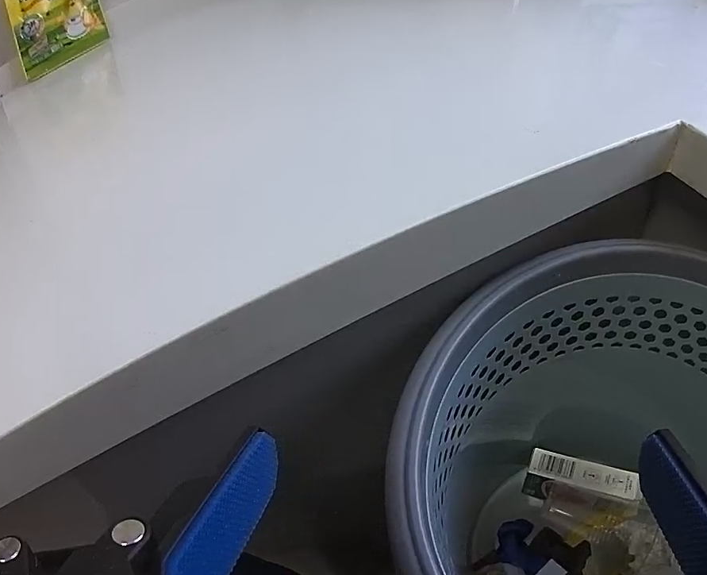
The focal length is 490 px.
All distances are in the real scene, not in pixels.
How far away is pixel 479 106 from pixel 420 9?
0.213 m

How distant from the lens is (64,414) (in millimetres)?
154

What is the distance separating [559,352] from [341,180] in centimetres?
18.8

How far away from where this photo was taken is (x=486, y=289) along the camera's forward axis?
0.239 meters

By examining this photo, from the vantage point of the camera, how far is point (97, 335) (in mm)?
169

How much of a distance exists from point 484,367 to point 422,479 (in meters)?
0.091

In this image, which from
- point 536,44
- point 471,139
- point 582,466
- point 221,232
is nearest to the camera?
point 221,232

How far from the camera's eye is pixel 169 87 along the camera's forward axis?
33.2cm

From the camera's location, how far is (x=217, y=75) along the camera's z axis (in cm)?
32.9

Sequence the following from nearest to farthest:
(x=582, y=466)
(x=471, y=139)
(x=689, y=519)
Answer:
(x=689, y=519) → (x=471, y=139) → (x=582, y=466)

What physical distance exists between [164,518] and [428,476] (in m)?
0.146

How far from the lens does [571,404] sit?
1.115ft

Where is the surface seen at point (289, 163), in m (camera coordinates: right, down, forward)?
(-0.032, -0.058, 0.224)

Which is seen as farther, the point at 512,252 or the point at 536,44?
the point at 536,44

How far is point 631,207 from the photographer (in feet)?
0.890

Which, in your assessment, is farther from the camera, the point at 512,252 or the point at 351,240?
the point at 512,252

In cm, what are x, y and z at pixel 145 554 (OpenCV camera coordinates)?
(-3.8, 4.4, 6.9)

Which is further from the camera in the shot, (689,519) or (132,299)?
(132,299)

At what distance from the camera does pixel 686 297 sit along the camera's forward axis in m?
0.245

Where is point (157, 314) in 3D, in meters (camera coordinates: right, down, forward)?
(-0.073, 0.009, 0.170)

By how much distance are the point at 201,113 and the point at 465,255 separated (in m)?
0.189

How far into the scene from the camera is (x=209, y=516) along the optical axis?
0.082 meters

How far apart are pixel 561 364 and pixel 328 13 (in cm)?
36.6
